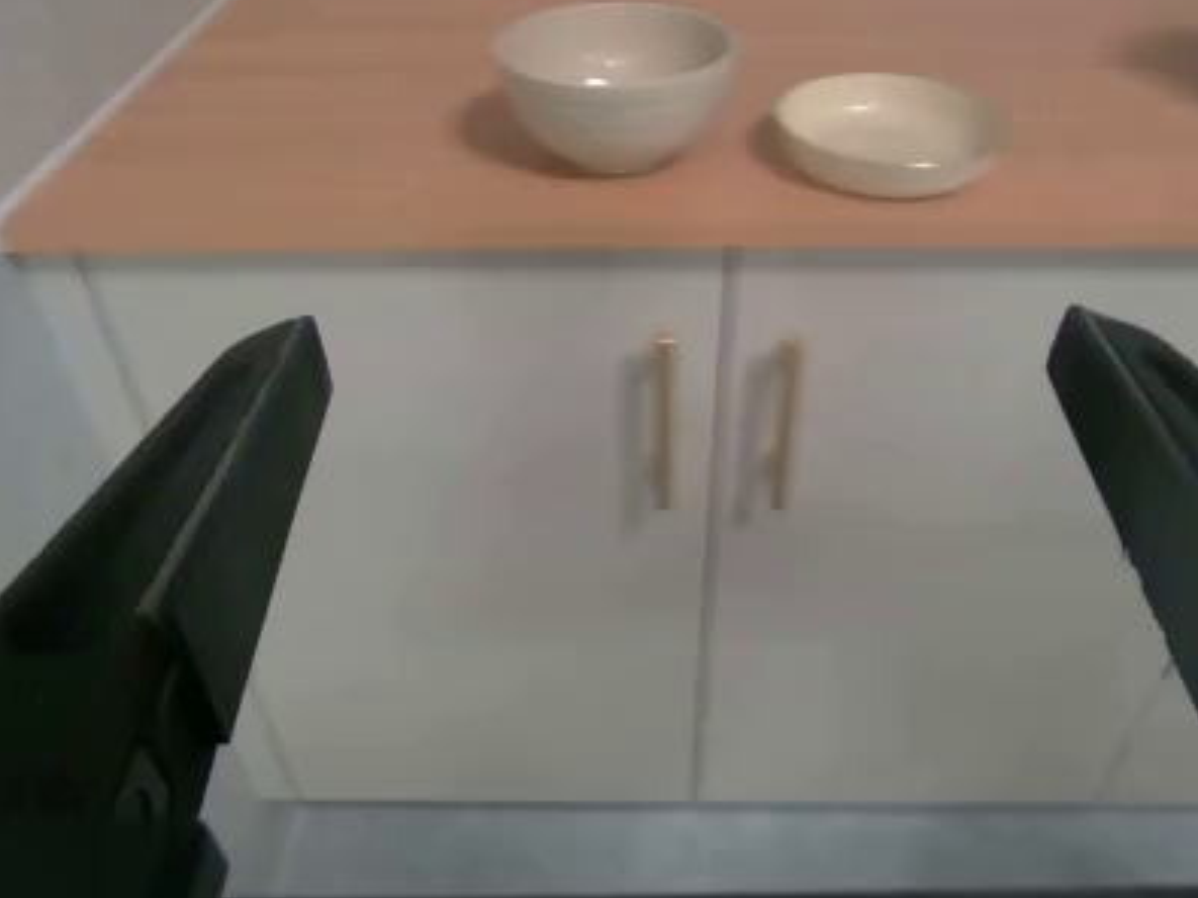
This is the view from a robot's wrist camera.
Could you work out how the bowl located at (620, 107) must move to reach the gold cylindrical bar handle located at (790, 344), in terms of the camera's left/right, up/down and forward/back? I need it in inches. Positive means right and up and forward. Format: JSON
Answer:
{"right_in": 4.2, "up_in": -4.9, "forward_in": 3.2}
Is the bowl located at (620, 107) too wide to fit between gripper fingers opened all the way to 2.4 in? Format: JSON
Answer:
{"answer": true}
